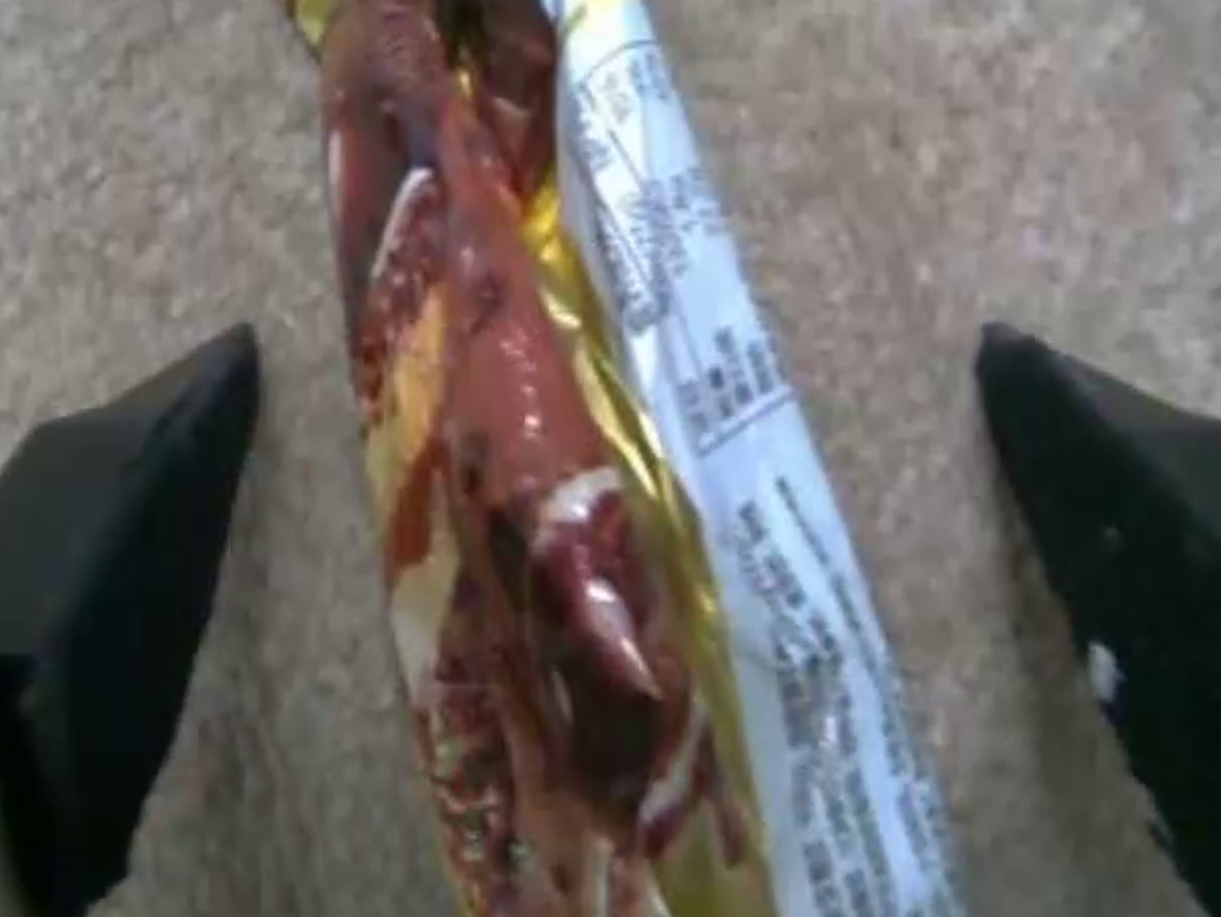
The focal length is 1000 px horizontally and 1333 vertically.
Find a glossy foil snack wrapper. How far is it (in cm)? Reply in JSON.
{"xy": [574, 597], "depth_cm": 9.0}
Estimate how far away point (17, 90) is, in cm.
14.1
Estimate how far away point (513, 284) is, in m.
0.101
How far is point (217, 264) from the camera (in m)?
0.136
